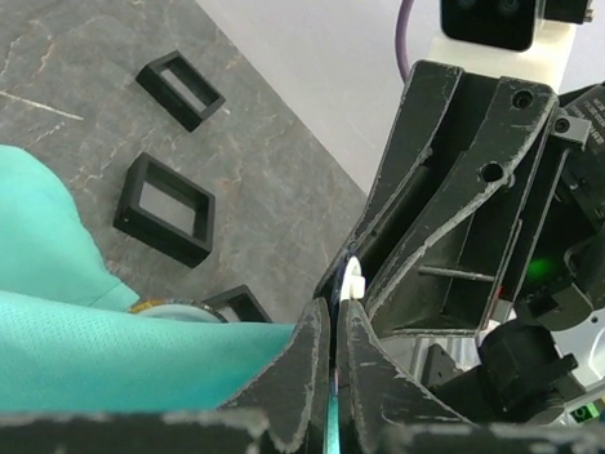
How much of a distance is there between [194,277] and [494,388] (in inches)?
11.06

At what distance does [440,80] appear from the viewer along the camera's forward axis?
0.220 m

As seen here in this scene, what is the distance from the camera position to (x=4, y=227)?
279 mm

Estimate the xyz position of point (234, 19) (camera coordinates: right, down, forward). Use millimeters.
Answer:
(-89, -272, 751)

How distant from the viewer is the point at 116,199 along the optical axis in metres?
0.415

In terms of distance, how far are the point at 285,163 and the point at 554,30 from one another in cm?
43.6

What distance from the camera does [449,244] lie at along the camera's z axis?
0.661 feet

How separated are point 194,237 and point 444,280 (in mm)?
275

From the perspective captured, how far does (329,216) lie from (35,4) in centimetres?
34.8

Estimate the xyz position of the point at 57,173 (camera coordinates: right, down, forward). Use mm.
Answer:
(-165, -36, 390)

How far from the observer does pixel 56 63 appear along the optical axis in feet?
1.499

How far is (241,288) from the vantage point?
0.424m

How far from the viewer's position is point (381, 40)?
708 mm

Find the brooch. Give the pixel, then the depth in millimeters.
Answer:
(351, 279), 159 millimeters

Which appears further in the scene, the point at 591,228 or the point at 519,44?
the point at 591,228

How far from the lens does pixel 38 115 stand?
0.409 metres

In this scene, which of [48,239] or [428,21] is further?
[428,21]

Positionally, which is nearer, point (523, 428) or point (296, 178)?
point (523, 428)
